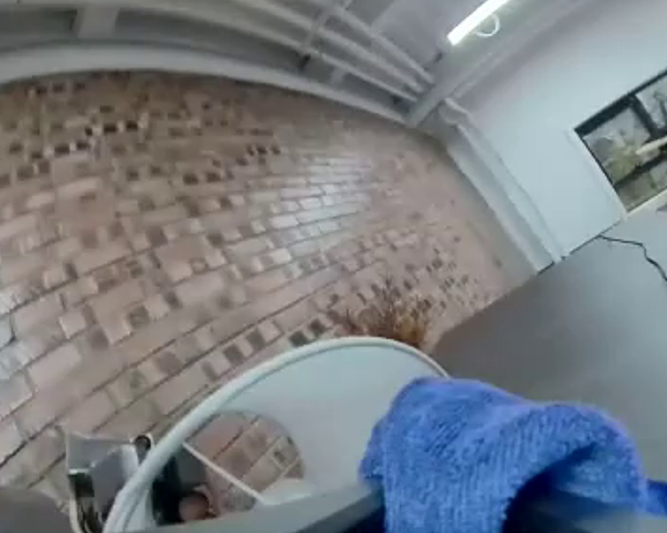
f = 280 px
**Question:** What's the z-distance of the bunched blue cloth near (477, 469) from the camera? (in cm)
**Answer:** 5.2 cm.

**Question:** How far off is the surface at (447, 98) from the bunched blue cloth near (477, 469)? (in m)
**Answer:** 3.627 m.

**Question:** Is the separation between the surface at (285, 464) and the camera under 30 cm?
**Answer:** No.

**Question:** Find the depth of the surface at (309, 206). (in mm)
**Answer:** 1189 mm.

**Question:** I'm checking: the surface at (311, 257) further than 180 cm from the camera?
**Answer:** No.

